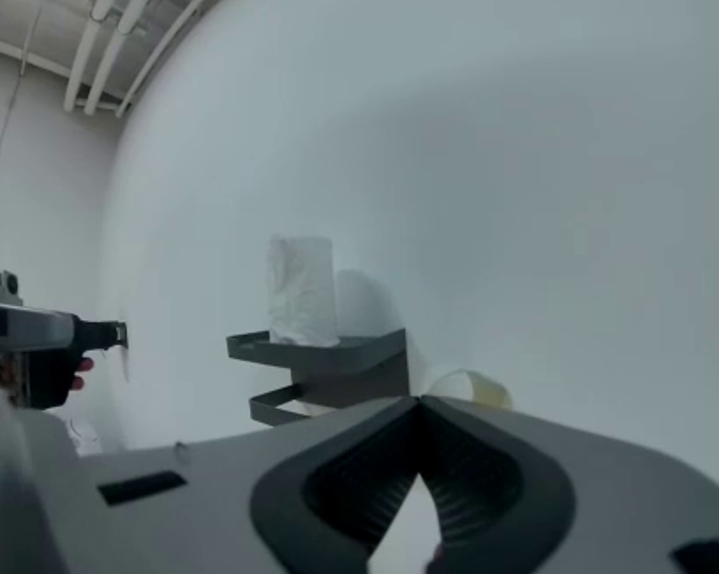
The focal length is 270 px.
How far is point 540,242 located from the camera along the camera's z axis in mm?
183

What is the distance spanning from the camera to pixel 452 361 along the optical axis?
229 mm

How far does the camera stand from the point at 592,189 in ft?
0.507

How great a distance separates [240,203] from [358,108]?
24.1 centimetres

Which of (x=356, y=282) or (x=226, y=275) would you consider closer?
(x=356, y=282)

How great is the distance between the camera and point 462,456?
0.243ft

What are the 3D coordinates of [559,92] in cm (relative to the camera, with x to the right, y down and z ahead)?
(17.6, -18.1, 16.1)

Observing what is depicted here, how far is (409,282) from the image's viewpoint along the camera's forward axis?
0.824 ft

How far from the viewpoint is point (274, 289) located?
0.775 feet

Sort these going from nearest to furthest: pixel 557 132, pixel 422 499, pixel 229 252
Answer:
pixel 557 132, pixel 422 499, pixel 229 252

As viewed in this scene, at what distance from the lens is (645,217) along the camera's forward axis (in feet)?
0.427

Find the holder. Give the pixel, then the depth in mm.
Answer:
(323,363), 192 mm

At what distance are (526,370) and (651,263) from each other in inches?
5.50

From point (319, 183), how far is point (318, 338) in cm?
19.0

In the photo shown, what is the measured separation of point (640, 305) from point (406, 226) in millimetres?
222

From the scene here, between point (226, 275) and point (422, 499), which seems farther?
point (226, 275)

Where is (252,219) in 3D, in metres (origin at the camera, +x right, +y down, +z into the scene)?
(-0.162, -0.099, 0.392)

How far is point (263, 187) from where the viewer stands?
1.250 feet
